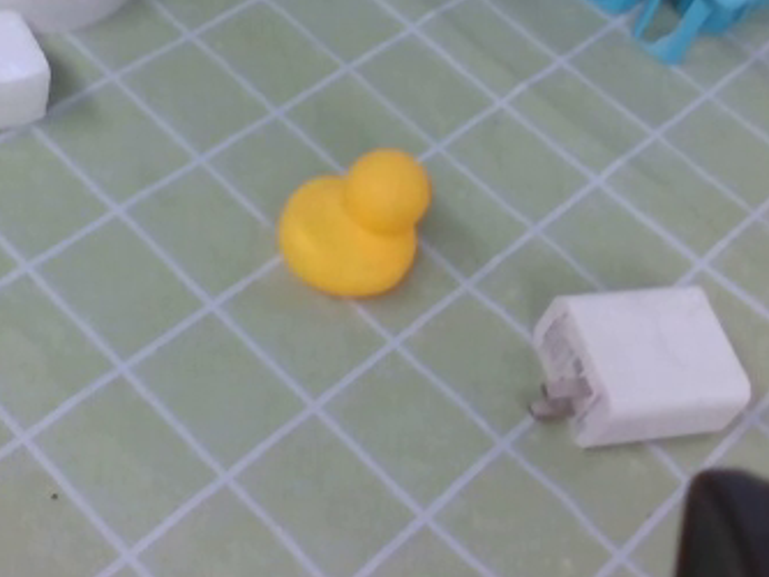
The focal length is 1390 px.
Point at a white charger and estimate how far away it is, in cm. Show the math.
Pixel: (640, 363)
Opposite edges: (543, 374), (734, 359)
Size in the image = sqrt((734 - 543)^2 + (374 - 359)^2) = 192 px
True size: about 6.0 cm
Distance = focal length * true size / size in the image = 1390 * 6.0 / 192 = 43.4 cm
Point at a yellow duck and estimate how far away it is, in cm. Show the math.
Pixel: (349, 241)
Opposite edges: (333, 294), (370, 153)
Size in the image = sqrt((370 - 333)^2 + (294 - 153)^2) = 146 px
True size: about 4.8 cm
Distance = focal length * true size / size in the image = 1390 * 4.8 / 146 = 45.7 cm
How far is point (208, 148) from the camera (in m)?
0.505
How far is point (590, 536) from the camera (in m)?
0.437
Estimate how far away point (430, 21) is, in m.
0.570
